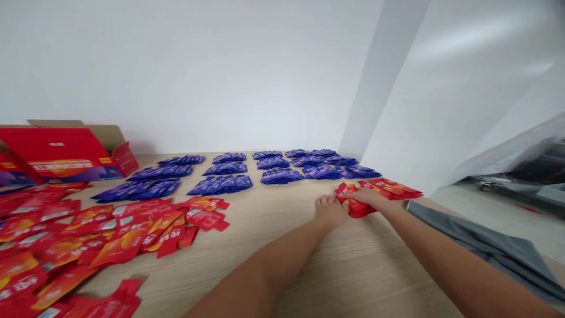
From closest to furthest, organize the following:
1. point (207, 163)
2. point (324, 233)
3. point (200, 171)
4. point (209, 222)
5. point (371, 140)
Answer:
1. point (324, 233)
2. point (209, 222)
3. point (200, 171)
4. point (207, 163)
5. point (371, 140)

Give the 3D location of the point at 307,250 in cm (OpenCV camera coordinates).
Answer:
(5.1, 22.2, 25.3)

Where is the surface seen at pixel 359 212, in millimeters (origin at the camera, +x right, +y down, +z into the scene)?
(221, 196, 381)

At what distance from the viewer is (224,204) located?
1.424 ft

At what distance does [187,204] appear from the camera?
1.395 feet

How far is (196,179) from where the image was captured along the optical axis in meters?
0.590

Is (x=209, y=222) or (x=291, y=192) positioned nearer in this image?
(x=209, y=222)

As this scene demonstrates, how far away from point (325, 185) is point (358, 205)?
19.7 centimetres

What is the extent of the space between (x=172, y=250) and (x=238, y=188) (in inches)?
9.90

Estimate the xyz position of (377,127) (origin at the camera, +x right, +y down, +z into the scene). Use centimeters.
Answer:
(60.2, -26.4, 85.4)

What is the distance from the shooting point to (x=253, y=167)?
719 mm

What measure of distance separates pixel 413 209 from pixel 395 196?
66 millimetres

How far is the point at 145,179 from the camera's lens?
555 mm

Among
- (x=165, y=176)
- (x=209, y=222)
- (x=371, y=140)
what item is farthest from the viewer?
(x=371, y=140)

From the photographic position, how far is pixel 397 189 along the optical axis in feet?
1.605

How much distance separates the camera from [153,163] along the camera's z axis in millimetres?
722

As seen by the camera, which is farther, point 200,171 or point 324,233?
point 200,171

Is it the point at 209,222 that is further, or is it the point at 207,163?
the point at 207,163

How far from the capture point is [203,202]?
433 millimetres

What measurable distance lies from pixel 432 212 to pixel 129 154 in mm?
1215

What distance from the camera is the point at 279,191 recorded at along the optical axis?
516 millimetres

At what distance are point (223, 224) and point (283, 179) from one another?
28.6 cm

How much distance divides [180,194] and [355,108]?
3.993 ft
